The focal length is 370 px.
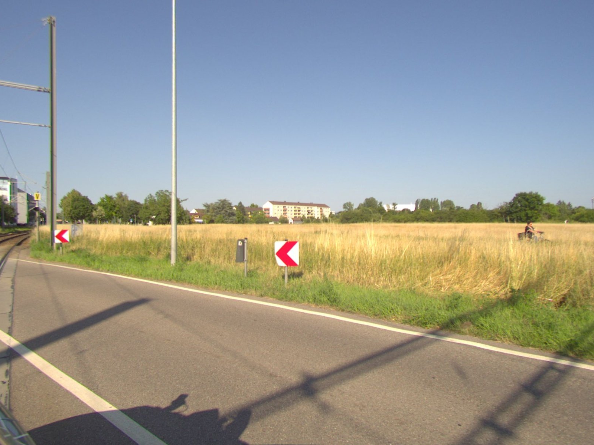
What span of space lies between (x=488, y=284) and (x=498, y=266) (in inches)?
17.4

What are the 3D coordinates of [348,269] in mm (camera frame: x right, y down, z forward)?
(1110, 990, 8108)

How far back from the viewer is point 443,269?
24.5ft

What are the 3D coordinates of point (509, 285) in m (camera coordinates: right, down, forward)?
(3.58, 1.04, 6.38)

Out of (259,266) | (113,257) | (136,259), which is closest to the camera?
(259,266)

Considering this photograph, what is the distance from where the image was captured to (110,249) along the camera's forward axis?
576 inches

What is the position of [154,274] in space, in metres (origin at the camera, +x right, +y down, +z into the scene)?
(-3.52, 1.27, 9.03)

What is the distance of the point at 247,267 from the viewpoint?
8101 millimetres

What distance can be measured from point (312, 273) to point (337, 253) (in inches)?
35.9

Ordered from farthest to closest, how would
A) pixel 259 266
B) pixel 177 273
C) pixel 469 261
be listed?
pixel 259 266, pixel 177 273, pixel 469 261

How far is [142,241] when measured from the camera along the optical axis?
43.5 feet

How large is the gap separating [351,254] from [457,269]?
2180mm

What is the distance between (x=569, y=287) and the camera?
6092mm

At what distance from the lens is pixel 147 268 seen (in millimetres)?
9728

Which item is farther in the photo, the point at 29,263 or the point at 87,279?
the point at 29,263

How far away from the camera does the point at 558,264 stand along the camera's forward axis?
23.4 ft

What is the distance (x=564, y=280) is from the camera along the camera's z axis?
607cm

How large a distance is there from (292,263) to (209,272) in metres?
2.33

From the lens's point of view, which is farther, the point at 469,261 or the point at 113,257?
the point at 113,257

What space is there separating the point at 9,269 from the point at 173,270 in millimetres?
6268

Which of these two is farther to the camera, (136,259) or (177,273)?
(136,259)

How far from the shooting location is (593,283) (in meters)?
5.91

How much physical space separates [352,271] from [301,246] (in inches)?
51.1
